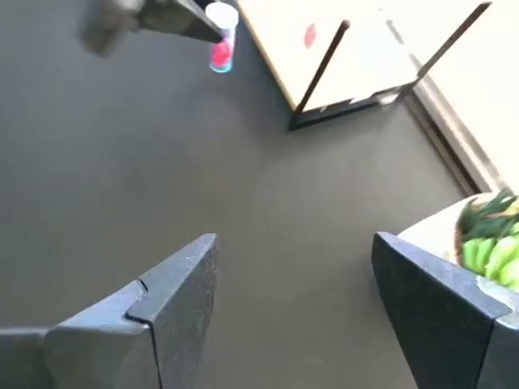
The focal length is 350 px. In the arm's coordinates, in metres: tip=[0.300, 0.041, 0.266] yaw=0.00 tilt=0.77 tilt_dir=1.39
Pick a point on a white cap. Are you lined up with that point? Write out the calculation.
White cap: at (227, 23)
Spot straight below the gripper: (235, 314)
Gap right in the image ≈ -0.029 m
Gap up in the image ≈ 0.242 m
Image right, in the arm's axes = (cos(yaw), sin(yaw)) = (cos(0.00), sin(0.00)) = (1.000, 0.000)
Image up, in the arm's axes = (-sin(yaw), cos(yaw)) = (0.000, 1.000)
Move = gap right · image right + gap up · image up = -0.029 · (1.000, 0.000) + 0.242 · (0.000, 1.000) = (-0.029, 0.242) m
Goal = tip + move = (0.300, 0.041) + (-0.029, 0.242) = (0.271, 0.283) m
Length of the move = √((-0.029)² + 0.242²) = 0.244 m
Lined up (within 0.02 m)? 0.244 ≥ 0.02, so no
